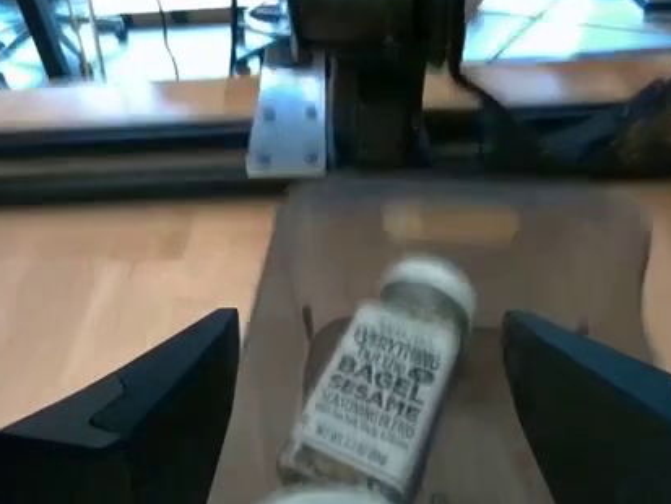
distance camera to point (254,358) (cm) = 25
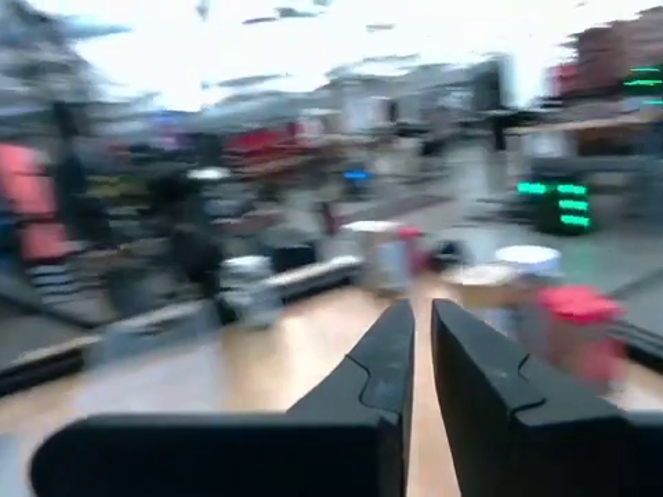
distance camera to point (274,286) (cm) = 83
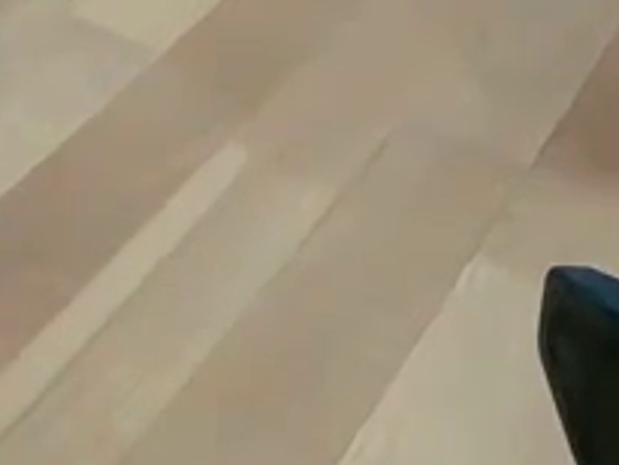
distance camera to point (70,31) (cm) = 39
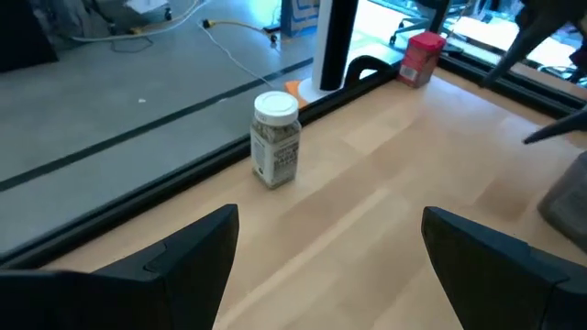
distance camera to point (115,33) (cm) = 254
